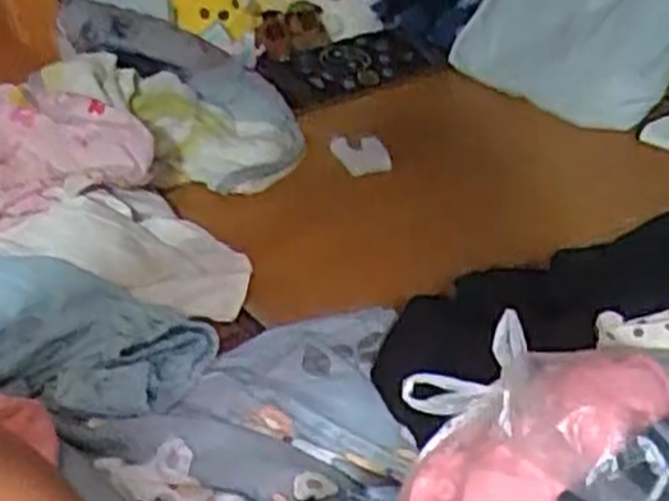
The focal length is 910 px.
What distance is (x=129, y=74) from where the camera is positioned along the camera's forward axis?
4.404 ft

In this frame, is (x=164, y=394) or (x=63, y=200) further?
(x=63, y=200)

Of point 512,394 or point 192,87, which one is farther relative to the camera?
point 192,87

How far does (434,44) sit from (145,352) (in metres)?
1.097

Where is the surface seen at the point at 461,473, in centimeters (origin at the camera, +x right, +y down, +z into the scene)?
(8.3, 14.6, 60.2)

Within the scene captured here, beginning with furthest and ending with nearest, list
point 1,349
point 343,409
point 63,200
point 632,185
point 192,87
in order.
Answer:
point 192,87, point 632,185, point 63,200, point 1,349, point 343,409

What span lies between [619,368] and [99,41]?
1.225 meters

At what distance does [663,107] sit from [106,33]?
91.0cm

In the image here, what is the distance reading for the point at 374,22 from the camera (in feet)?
6.253

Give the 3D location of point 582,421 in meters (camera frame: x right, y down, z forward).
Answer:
(0.142, 0.098, 0.531)

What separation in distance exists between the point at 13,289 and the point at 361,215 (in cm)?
50.1

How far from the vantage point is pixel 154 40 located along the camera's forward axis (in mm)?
1565

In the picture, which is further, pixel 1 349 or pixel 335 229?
pixel 335 229

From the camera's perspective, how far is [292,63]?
5.962 feet

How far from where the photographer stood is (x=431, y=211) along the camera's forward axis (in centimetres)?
130.1

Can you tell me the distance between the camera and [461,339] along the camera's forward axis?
921 mm

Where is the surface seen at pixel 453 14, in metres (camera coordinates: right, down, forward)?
(0.219, -0.436, 1.702)

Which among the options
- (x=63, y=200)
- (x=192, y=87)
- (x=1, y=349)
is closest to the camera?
(x=1, y=349)

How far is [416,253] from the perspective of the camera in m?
1.305

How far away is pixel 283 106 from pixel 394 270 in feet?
1.296

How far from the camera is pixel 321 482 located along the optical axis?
78.1 cm

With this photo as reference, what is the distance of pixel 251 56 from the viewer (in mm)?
1922

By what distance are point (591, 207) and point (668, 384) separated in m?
0.741
